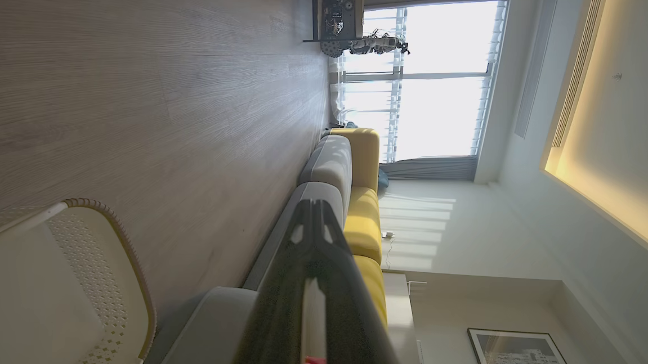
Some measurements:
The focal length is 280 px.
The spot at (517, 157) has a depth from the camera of 146.4 in.
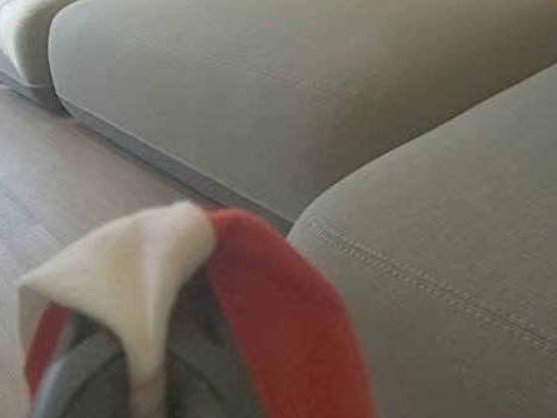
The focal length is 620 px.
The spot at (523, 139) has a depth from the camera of 24.1 in.
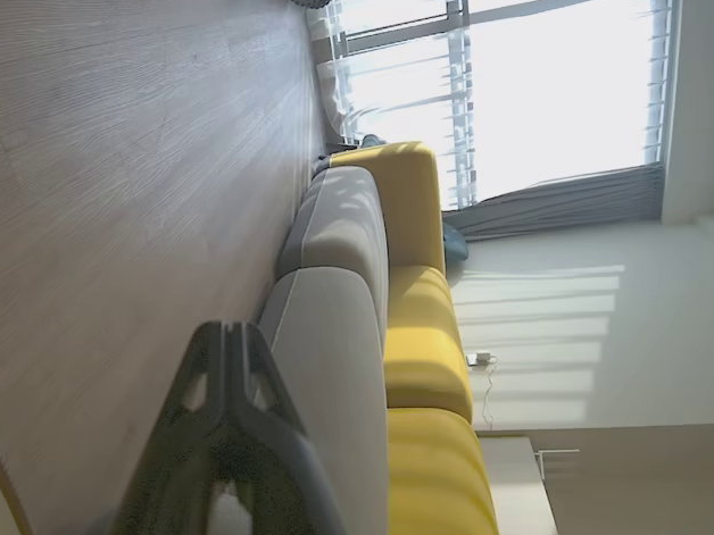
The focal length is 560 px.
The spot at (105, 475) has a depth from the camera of 32.0 in.
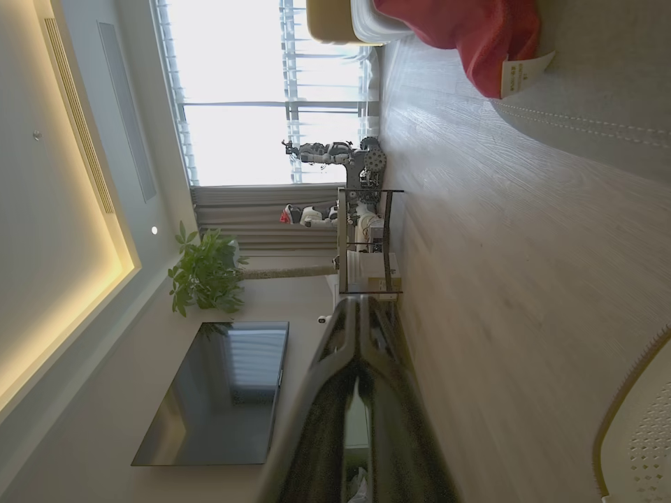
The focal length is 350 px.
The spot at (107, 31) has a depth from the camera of 131.3 in.
